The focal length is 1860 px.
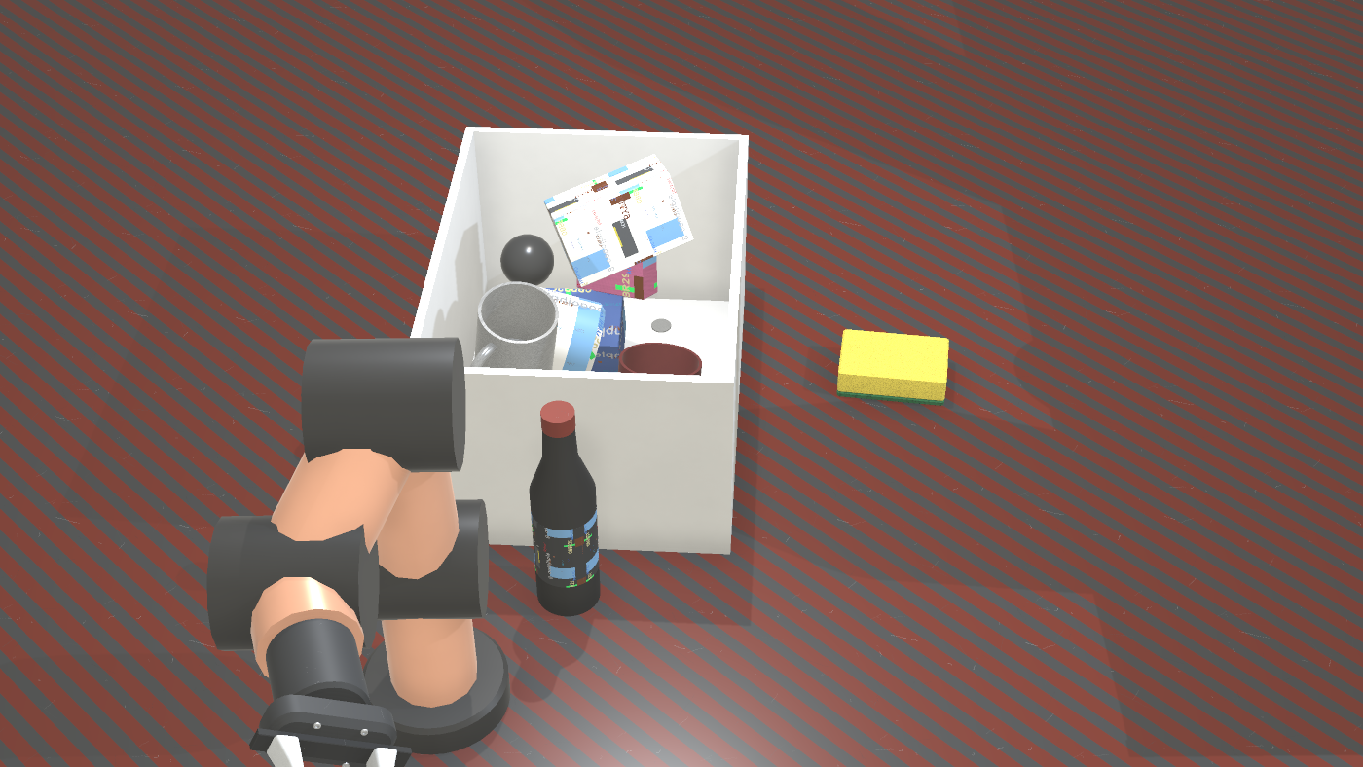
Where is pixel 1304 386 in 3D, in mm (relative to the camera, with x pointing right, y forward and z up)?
(666, 1994, -4)

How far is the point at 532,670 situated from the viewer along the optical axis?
1.70m

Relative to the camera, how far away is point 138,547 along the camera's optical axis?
181.9cm

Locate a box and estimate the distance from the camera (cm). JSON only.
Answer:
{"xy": [618, 220], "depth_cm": 183.8}

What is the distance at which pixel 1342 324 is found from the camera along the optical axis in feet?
6.80

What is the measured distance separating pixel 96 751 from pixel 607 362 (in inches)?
25.55

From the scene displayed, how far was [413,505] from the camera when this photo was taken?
4.686 feet

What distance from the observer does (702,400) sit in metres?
1.68

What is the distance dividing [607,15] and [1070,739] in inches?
52.61

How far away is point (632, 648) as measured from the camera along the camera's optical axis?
1719 millimetres

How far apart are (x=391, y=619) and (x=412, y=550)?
0.343ft

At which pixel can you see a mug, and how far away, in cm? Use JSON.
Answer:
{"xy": [516, 322], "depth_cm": 183.0}

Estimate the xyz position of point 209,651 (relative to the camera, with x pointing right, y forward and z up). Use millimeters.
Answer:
(-435, 1718, -247)

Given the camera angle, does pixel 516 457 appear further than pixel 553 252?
No

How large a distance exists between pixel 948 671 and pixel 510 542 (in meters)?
0.44

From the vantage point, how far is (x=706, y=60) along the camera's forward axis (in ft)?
8.20

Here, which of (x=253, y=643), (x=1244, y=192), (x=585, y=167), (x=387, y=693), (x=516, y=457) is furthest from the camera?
(x=1244, y=192)

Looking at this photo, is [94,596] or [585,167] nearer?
[94,596]

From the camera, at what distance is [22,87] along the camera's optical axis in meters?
2.45
